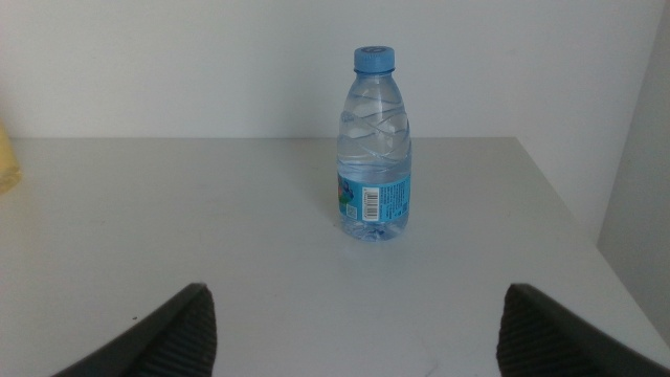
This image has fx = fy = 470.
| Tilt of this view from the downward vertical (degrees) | 62 |
